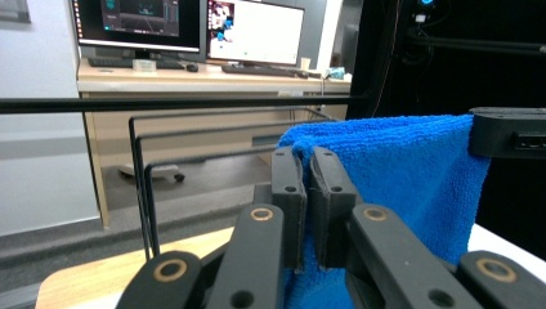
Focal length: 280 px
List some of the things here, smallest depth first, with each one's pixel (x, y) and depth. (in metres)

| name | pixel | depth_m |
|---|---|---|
| wooden desk | [70, 287] | 0.395 |
| wooden desk | [107, 131] | 1.226 |
| black keyboard | [94, 62] | 1.268 |
| computer monitor | [144, 27] | 1.461 |
| computer monitor | [238, 31] | 1.664 |
| black keyboard | [265, 71] | 1.712 |

